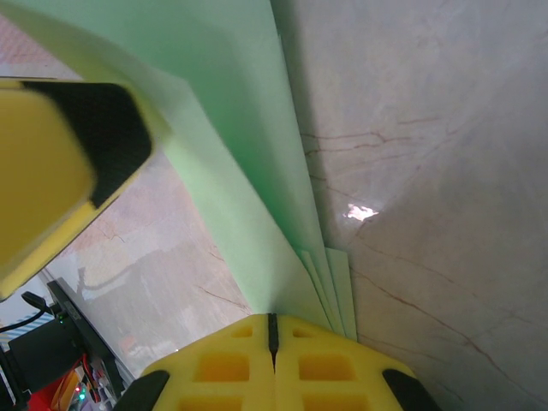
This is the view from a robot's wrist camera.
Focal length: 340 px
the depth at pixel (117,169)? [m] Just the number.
0.068
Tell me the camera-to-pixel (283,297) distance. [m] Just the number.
0.083
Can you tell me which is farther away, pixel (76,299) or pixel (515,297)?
pixel (76,299)
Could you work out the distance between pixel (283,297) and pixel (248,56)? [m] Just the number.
0.055
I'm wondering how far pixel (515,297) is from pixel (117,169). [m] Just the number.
0.072
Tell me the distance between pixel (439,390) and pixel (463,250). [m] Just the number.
0.031
